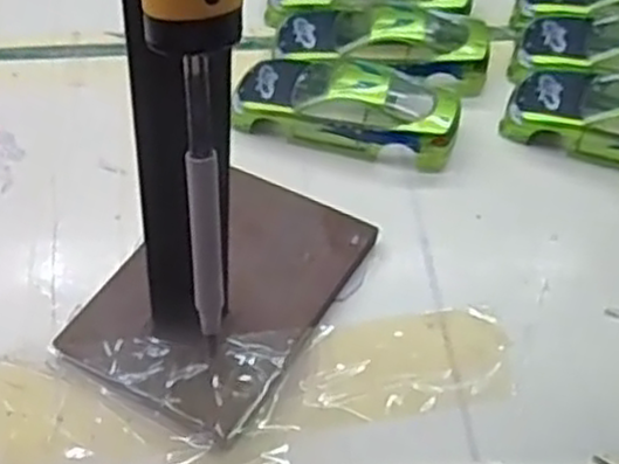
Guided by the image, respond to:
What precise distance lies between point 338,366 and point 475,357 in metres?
0.066

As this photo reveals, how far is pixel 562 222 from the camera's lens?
0.473 m

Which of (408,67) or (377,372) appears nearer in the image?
(377,372)

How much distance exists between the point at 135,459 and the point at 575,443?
0.640ft

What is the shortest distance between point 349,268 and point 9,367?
17.8 cm

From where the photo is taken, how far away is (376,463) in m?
0.368

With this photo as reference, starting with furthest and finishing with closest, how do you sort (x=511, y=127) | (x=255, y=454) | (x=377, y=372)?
1. (x=511, y=127)
2. (x=377, y=372)
3. (x=255, y=454)

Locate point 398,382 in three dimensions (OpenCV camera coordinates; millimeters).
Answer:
(41, 72, 397)

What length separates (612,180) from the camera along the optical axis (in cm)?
49.8

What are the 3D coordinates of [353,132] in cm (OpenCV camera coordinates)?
(2.3, -5.4, 48.5)

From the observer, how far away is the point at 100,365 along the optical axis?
37.7 centimetres

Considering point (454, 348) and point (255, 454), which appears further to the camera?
point (454, 348)

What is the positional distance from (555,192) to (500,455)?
0.170m

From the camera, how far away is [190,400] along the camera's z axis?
1.204 feet

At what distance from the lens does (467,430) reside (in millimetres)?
384

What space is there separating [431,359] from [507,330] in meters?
0.042

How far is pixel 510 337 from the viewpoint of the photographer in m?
0.420

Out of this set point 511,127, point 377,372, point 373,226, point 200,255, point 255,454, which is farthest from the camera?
point 511,127

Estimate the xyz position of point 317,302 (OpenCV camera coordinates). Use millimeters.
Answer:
(3, 36, 417)

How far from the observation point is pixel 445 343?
16.36 inches

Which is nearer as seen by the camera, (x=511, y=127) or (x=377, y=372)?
(x=377, y=372)

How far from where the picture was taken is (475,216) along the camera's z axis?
0.472 m

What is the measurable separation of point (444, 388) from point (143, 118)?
0.632 ft
